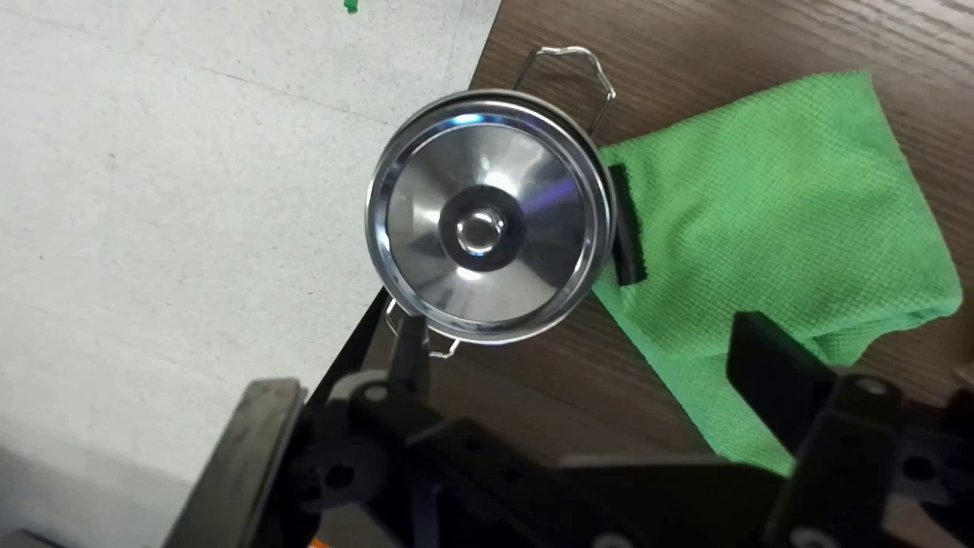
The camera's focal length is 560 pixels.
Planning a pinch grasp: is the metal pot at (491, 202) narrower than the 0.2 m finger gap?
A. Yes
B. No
A
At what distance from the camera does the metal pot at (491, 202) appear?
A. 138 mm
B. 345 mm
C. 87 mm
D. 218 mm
D
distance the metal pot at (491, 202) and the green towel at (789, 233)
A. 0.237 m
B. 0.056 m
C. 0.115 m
C
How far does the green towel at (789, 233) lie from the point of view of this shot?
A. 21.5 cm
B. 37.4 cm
A
